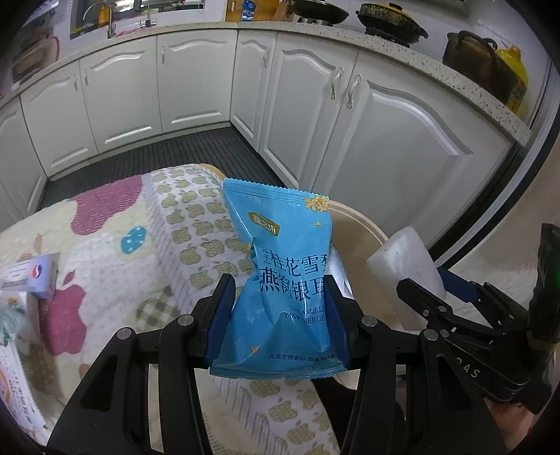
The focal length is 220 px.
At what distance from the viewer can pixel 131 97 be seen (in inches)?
33.11

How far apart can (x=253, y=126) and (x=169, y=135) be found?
23.05 inches

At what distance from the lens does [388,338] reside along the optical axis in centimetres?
6.4

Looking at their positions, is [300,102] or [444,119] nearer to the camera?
[444,119]

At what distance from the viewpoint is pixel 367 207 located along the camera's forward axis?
0.603 m

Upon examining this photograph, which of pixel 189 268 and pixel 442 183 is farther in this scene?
pixel 442 183

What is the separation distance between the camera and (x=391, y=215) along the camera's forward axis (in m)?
0.534

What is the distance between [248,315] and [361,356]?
0.057 m

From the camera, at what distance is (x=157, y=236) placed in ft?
0.644

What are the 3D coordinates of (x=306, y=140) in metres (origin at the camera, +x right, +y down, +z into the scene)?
(0.108, -0.326, 0.745)

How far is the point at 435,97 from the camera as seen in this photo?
301 mm

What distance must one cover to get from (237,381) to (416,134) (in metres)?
0.542

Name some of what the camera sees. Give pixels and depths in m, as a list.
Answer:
- crinkled blue foil snack packet [287, 266]: 0.114 m
- patterned cloth [140, 217]: 0.205 m

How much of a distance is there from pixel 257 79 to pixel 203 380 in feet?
3.740

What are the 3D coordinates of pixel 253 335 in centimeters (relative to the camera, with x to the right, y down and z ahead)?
(-1.1, 5.0, 9.1)

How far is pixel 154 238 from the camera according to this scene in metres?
0.194

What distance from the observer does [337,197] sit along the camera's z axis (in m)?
0.710
